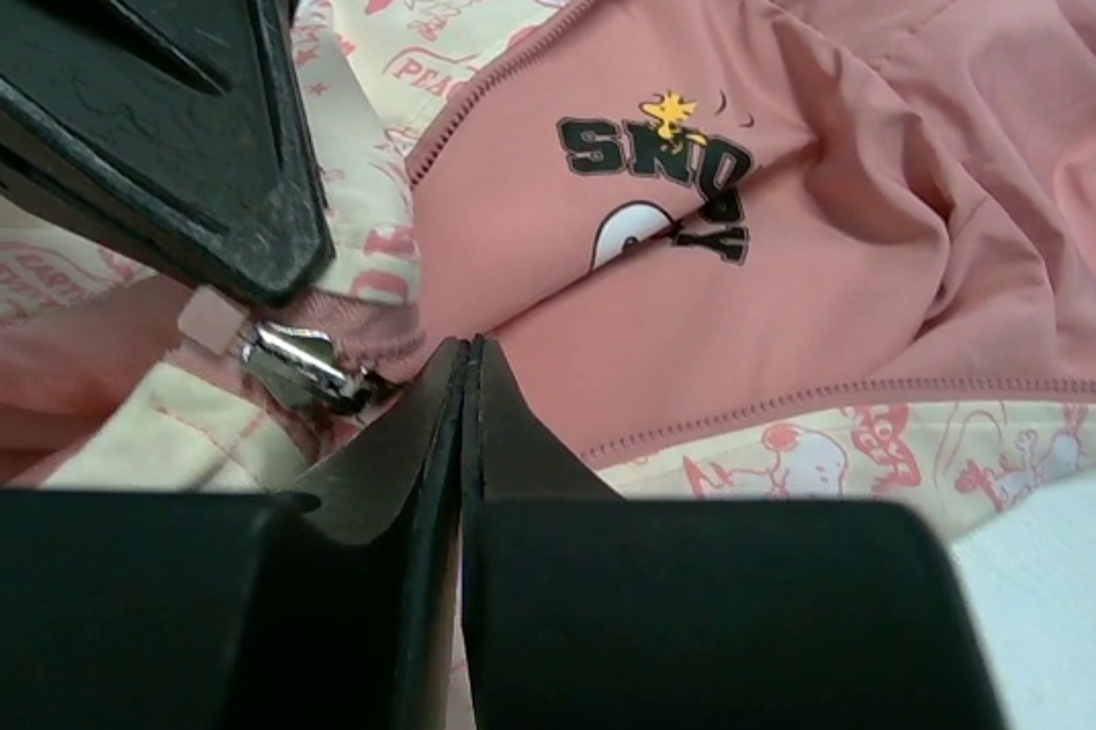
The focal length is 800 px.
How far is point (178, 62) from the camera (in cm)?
12.0
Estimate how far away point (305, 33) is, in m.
0.35
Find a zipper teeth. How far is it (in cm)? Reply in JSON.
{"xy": [786, 405], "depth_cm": 27.4}
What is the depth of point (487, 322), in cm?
30.1
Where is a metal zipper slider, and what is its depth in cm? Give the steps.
Position in the image: (291, 360)
Edges: (251, 328), (359, 412)
Span in pixels = √((359 - 251)² + (412 - 328)²) = 137 px
Physical span ≈ 2.0 cm
Distance from the camera = focal length × physical span / span in pixels = 800 × 2.0 / 137 = 11.7 cm
